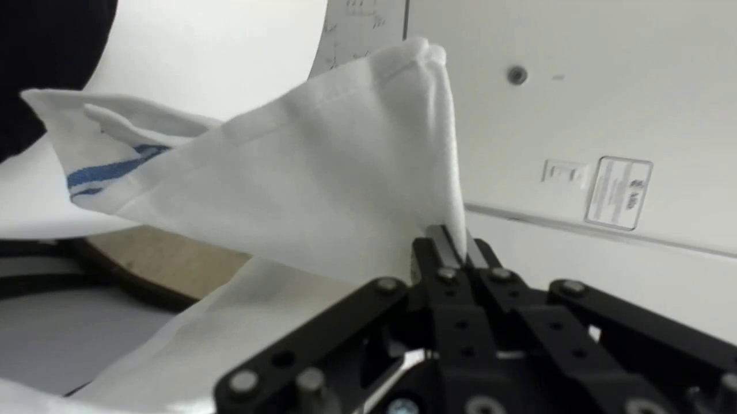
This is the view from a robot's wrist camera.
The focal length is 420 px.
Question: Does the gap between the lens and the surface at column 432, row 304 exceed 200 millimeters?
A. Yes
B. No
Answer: B. No

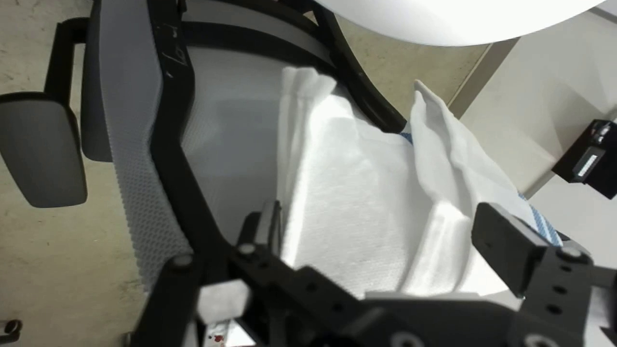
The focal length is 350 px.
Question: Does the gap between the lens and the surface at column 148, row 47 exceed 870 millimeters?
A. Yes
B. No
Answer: B. No

